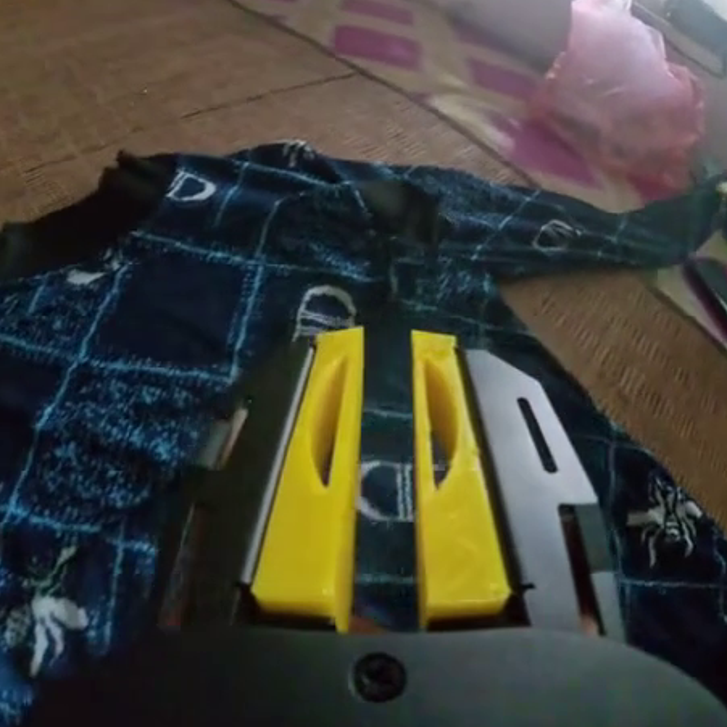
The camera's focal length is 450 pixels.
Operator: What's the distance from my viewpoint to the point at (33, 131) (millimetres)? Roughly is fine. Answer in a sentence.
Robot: Its depth is about 391 mm.
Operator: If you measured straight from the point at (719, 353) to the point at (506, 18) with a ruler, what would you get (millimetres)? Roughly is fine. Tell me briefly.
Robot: 1108 mm
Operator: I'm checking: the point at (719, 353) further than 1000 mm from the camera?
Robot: no
